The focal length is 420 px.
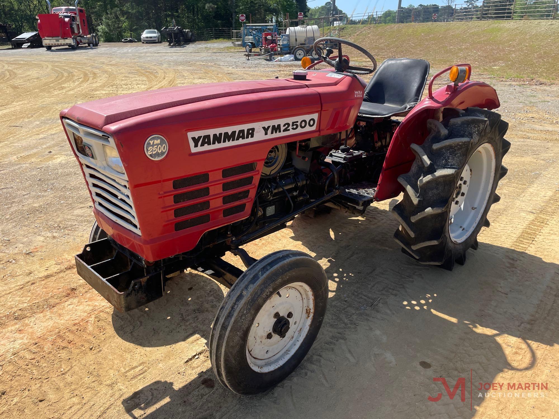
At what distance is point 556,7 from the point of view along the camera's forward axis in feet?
82.4

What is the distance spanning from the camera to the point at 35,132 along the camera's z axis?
7.79m

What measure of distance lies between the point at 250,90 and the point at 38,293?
229 cm

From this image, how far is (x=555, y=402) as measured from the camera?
2.40 metres

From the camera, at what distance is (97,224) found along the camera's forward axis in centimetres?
309

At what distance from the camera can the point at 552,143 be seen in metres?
6.87

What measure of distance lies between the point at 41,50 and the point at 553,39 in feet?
87.7

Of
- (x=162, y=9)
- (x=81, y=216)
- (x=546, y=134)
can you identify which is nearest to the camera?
(x=81, y=216)

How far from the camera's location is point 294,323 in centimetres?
258

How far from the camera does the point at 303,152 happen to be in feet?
10.2

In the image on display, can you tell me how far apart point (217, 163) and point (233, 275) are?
705 mm

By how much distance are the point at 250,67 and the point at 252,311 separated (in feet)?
51.9

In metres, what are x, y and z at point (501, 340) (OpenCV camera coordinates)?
(1.52, 0.89, 2.84)

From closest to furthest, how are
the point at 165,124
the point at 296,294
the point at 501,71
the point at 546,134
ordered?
the point at 165,124 → the point at 296,294 → the point at 546,134 → the point at 501,71

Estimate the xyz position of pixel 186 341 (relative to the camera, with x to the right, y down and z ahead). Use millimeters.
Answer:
(-634, 904, 2852)

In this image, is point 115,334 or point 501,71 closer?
point 115,334

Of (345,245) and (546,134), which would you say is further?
(546,134)

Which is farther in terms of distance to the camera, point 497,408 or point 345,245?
point 345,245

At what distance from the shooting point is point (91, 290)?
3336 mm

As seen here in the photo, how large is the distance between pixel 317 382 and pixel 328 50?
2749 millimetres

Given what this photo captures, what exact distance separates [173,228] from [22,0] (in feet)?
168

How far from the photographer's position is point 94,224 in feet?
10.6

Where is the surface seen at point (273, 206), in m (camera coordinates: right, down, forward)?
(-0.04, -0.02, 3.11)
